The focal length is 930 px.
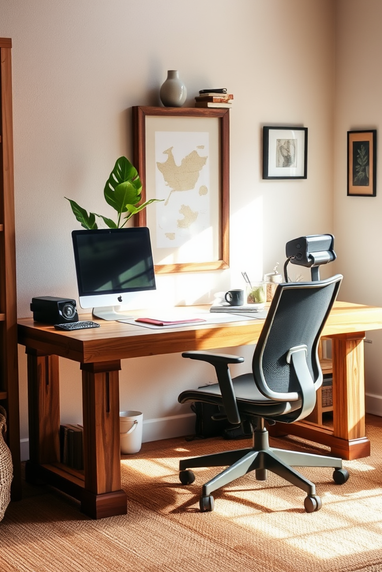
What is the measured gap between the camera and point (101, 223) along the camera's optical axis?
4.70 m

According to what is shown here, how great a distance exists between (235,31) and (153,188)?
1.02 meters

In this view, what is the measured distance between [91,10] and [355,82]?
167 cm

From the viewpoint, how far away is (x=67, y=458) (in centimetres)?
432

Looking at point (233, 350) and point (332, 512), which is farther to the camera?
point (233, 350)

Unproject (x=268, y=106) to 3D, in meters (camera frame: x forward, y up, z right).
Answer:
(5.26, 1.02, 0.44)

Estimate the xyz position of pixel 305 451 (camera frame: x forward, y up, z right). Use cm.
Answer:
(473, -85, 59)

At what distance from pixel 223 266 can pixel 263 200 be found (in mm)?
486

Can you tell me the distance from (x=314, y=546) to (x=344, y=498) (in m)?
0.56

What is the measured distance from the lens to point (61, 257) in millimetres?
4599

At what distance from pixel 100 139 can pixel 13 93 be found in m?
0.49

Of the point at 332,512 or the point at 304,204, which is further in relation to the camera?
the point at 304,204

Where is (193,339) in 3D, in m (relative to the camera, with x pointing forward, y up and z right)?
(4.02, -0.23, 0.01)

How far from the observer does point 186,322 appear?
13.6ft

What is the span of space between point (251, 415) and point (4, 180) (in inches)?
57.0

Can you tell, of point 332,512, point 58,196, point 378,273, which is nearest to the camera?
point 332,512

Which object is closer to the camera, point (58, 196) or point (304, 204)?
point (58, 196)

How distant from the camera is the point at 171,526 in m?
3.71

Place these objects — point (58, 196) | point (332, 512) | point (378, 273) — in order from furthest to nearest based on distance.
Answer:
point (378, 273) > point (58, 196) > point (332, 512)

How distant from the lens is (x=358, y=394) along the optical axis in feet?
15.0

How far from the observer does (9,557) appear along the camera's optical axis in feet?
11.3

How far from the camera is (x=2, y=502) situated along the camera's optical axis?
145 inches

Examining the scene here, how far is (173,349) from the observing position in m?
3.97
